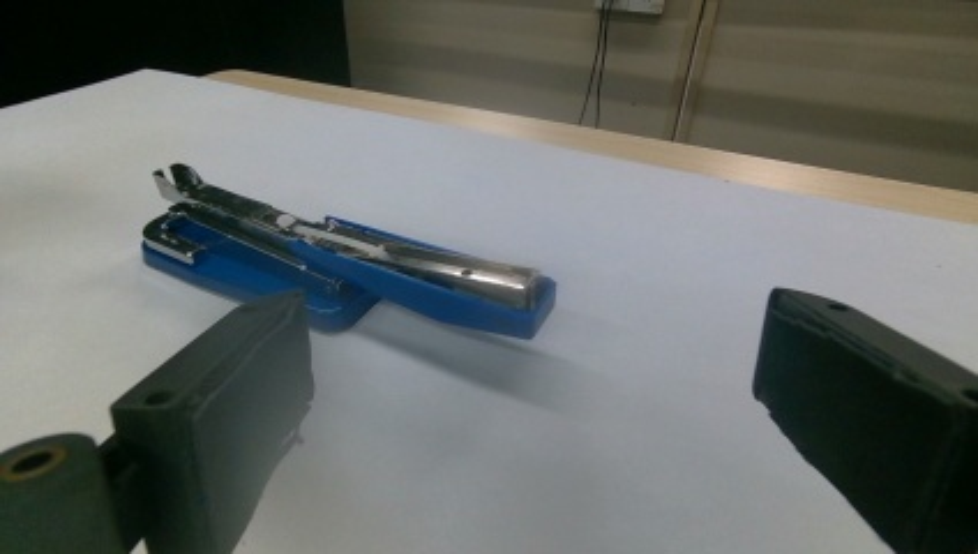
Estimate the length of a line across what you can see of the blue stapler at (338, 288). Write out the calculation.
Real span ≈ 4.6 cm
Endpoints: (327, 328), (358, 224)
Span in the image = √((358 - 327)² + (328 - 224)²) = 109 px
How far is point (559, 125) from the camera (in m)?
0.462
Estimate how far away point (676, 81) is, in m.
1.310
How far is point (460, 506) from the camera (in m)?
0.153
